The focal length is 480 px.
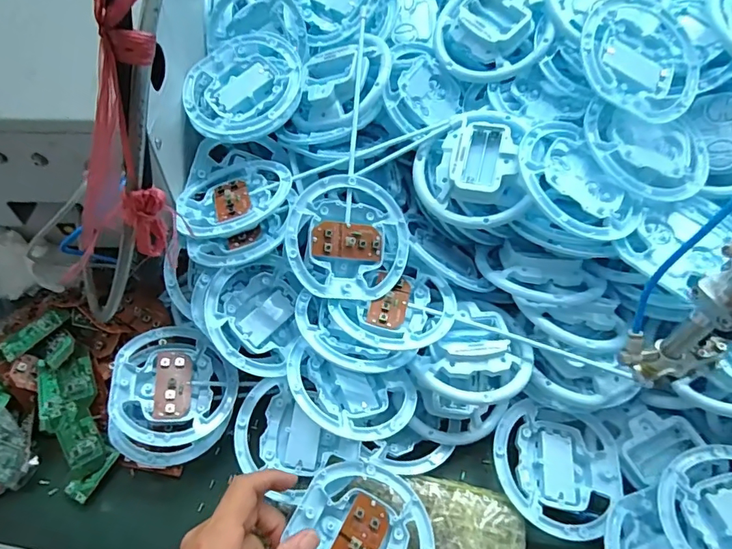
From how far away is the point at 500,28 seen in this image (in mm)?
427

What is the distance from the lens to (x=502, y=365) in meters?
0.389

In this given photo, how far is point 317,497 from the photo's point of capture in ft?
1.131

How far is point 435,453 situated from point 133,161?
0.315 meters

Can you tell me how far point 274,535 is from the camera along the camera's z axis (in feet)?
1.083

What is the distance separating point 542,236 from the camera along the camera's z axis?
0.393 meters

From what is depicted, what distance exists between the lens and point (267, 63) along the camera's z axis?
42.8 centimetres

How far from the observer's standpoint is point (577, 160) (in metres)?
0.394

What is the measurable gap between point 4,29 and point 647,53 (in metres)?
0.508

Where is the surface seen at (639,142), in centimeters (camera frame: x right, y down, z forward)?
(21.9, -10.6, 40.7)

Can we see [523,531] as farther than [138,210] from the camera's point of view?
Yes

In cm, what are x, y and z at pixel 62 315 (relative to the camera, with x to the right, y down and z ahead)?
(-27.5, 3.7, 41.1)

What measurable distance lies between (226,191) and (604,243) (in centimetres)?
30.1

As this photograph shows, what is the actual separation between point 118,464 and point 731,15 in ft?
2.061

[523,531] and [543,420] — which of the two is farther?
[543,420]

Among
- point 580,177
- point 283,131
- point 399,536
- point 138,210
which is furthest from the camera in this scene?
point 283,131

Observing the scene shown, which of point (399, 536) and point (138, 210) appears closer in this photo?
point (138, 210)

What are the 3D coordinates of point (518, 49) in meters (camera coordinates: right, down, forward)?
(0.135, -0.201, 0.439)

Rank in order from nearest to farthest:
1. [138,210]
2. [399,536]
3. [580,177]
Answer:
1. [138,210]
2. [399,536]
3. [580,177]

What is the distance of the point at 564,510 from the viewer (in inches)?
15.28

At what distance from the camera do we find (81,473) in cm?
37.8

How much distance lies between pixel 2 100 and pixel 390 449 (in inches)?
16.48

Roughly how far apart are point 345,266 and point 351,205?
5.1 cm
